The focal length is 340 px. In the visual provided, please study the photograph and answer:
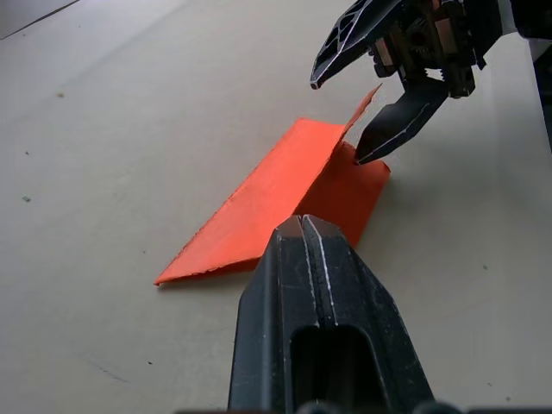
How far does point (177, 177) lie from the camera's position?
186mm

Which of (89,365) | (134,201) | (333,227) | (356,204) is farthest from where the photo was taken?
(356,204)

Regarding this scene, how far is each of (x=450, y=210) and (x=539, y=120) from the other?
0.170m

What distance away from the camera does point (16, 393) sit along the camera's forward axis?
11.7 centimetres

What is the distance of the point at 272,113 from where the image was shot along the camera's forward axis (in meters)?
0.232

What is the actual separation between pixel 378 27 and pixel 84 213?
0.168 meters

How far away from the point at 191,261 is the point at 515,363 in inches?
6.52

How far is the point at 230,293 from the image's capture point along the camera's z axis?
0.509ft

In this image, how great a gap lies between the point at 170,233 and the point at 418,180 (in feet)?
0.525

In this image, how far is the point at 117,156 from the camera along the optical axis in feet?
0.606

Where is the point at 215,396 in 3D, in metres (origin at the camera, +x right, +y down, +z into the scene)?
(-0.023, 0.074, 0.130)

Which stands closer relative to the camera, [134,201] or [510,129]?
[134,201]

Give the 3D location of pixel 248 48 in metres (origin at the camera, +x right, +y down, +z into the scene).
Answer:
(-0.021, -0.124, 0.268)

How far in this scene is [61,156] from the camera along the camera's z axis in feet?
0.579

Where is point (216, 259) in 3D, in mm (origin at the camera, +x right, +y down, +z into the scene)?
(-28, 25, 161)

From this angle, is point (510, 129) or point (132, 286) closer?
point (132, 286)

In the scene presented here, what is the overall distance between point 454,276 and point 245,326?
0.164 metres

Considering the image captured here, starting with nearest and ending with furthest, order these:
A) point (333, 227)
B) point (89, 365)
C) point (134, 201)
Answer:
point (333, 227), point (89, 365), point (134, 201)

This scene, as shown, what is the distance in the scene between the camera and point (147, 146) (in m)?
0.193

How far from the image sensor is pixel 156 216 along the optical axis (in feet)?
0.556

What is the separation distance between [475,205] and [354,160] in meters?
0.092

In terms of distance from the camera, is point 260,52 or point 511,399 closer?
point 511,399

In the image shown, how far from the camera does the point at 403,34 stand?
0.182 m
